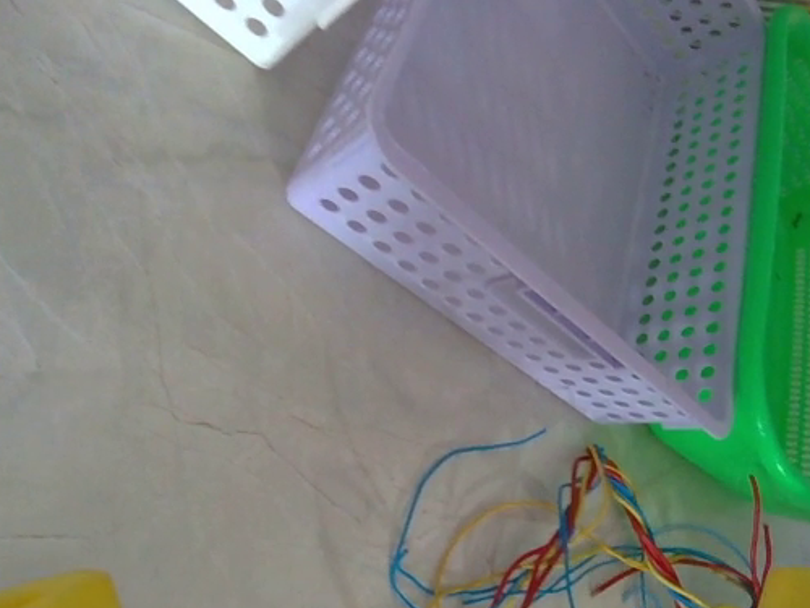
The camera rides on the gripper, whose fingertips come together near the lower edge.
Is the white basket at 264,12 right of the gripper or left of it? Looks like left.
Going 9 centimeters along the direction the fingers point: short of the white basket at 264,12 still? yes
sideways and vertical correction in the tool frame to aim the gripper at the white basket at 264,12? Move the gripper 6.4 centimeters left and 8.7 centimeters up.
